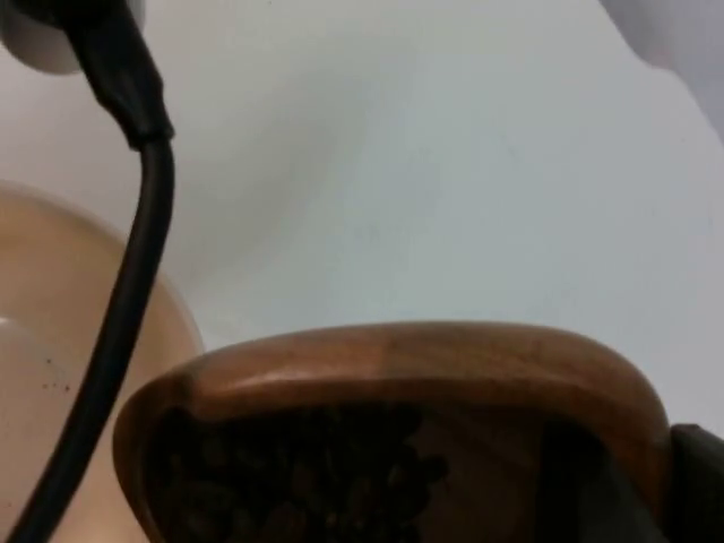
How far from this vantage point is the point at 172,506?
0.413ft

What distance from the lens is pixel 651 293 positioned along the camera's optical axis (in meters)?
0.548

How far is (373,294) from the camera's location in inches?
16.54

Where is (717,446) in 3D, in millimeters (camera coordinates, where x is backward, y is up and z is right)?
(-109, -24, 56)

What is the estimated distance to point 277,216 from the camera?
1.281ft

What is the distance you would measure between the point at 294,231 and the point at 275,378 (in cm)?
29.1

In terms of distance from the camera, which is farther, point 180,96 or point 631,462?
point 180,96

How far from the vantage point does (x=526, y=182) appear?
488 millimetres

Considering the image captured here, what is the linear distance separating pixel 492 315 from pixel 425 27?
19.3cm

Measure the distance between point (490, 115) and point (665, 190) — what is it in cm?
18.6

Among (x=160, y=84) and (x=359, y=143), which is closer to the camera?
(x=160, y=84)

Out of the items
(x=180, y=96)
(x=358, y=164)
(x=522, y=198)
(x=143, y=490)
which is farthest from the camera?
(x=522, y=198)

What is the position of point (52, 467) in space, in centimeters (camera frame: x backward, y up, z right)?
(-11.4, -2.9, -5.1)

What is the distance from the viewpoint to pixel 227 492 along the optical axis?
0.408 ft

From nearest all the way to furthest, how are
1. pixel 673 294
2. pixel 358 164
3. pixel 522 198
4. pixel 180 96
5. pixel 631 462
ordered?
pixel 631 462 < pixel 180 96 < pixel 358 164 < pixel 522 198 < pixel 673 294

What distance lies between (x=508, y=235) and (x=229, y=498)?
38.1 cm

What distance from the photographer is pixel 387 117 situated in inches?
16.95

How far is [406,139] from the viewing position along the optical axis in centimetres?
43.7

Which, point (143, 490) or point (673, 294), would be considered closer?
point (143, 490)

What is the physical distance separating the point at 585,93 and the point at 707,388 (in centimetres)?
26.5

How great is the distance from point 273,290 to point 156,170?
0.271m

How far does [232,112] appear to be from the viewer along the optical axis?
0.380 meters

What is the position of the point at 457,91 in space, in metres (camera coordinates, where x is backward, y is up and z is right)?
(-0.460, 0.133, 0.064)
